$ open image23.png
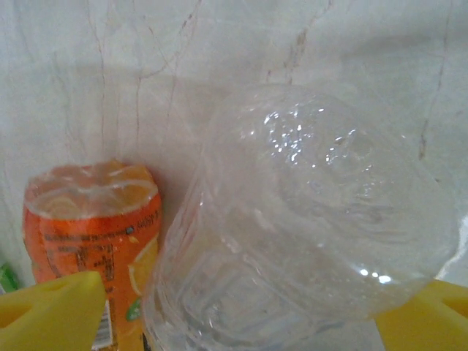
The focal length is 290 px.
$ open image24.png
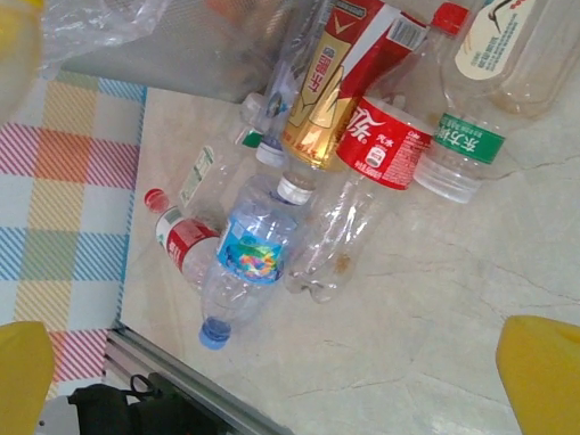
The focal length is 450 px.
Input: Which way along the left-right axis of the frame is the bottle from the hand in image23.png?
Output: Right
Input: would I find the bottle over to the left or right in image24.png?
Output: Right
